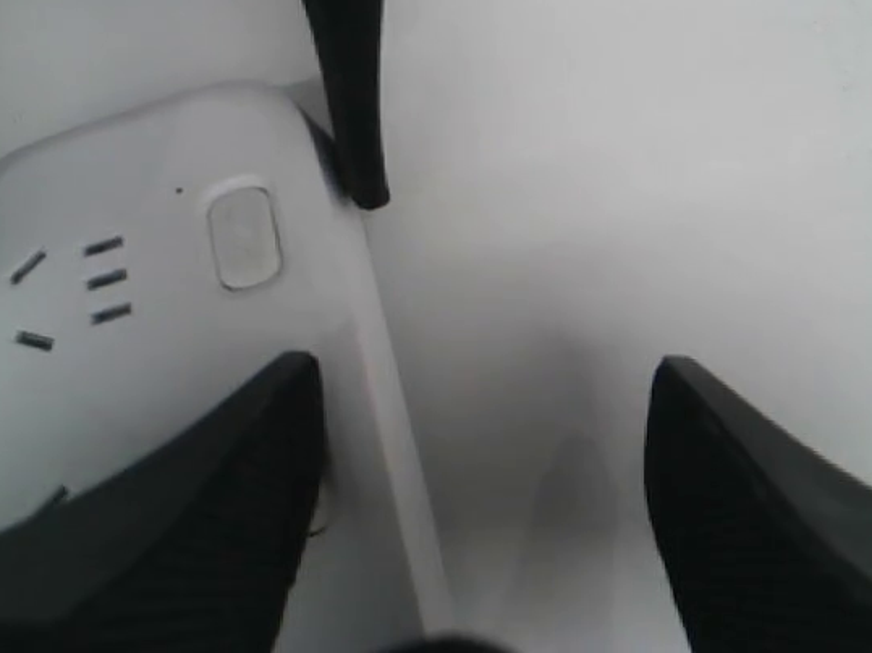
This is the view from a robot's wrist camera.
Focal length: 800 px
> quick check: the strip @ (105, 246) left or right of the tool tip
left
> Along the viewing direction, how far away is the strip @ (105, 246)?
roughly 135 millimeters
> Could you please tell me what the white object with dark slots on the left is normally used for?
It is used to supply electricity to devices that are plugged into it.
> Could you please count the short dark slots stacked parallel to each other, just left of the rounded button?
Three slots
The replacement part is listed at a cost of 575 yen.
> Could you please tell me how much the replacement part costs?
575 yen
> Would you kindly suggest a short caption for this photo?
White power strip near black gripper fingers
